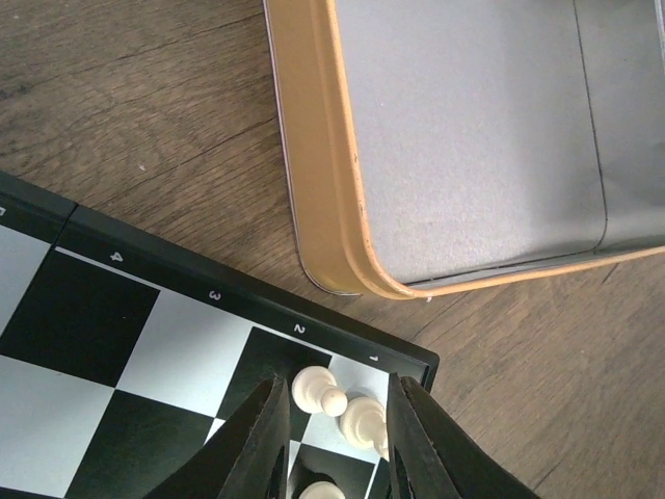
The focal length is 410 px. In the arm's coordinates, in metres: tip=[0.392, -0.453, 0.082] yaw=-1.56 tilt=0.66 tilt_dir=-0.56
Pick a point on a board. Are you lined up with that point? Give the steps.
Board: at (95, 313)
Where the gripper would land, going straight down: (283, 368)
Gap right in the picture ≈ -0.058 m
Gap up in the picture ≈ 0.020 m
Picture right, in the arm's axes = (cos(yaw), sin(yaw)) = (cos(-1.56), sin(-1.56)) = (0.011, -1.000)
Picture up, in the arm's axes = (-sin(yaw), cos(yaw)) = (1.000, 0.011)
Move = gap right × picture right + gap up × picture up = -0.058 × (0.011, -1.000) + 0.020 × (1.000, 0.011) = (0.019, 0.058) m
New position = tip + move = (0.392, -0.453) + (0.019, 0.058) = (0.411, -0.395) m
Length of the move = √(0.019² + 0.058²) = 0.061 m
Lined up (within 0.02 m)? 0.061 ≥ 0.02, so no
